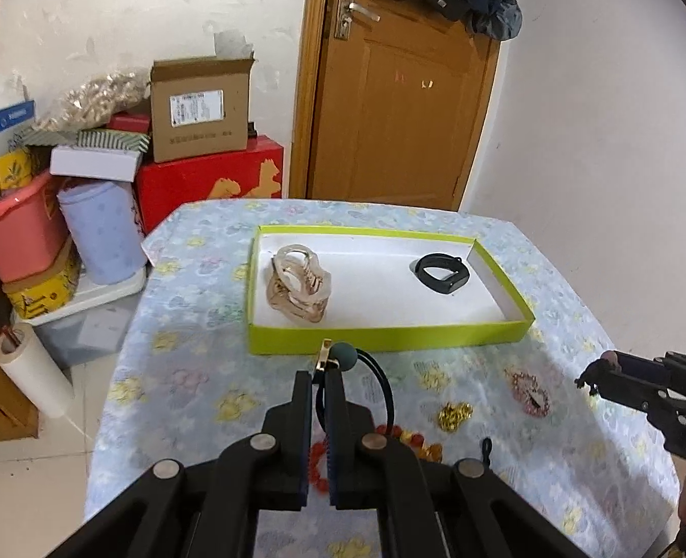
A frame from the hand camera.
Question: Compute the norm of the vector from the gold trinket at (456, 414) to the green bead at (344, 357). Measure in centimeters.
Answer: 14.3cm

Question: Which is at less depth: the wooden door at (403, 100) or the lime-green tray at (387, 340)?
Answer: The lime-green tray

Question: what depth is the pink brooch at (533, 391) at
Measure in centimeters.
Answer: 24.6cm

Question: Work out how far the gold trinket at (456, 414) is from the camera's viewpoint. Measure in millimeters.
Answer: 217mm

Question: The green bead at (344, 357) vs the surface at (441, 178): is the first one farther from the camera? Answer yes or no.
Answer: No

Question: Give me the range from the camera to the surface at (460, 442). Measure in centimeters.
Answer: 20.0cm

